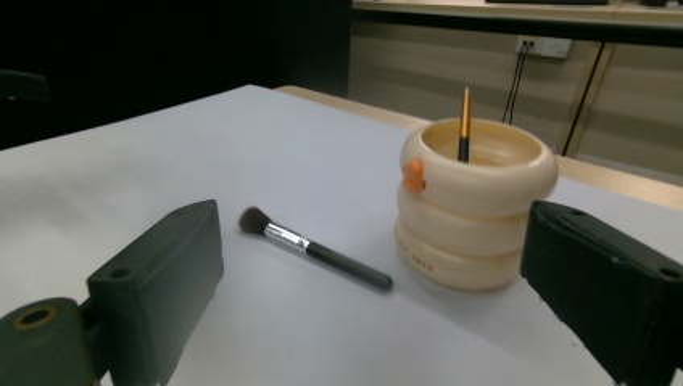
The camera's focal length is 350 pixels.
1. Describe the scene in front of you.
A makeup brush with a dark handle lies on a white surface beside a cream, ringed container with a thin stick standing in it. My two dark gripper fingers show at the left and right edges. Behind the table are a beige wall with a socket and cables, and a dark area to the left.
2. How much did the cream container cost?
I can't tell from the photo.
3. From the camera, how far is the thin brush handle @ (x=464, y=123)? Reply in plain English.
Depth: 26.3 cm.
4. How far from the camera would you say the cream ringed holder @ (x=474, y=200) is? Reply in plain English.
Looks like 20.6 cm.
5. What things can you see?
Makeup brush, cream container, thin stick, white-topped table, wall socket, cables, gripper fingers.
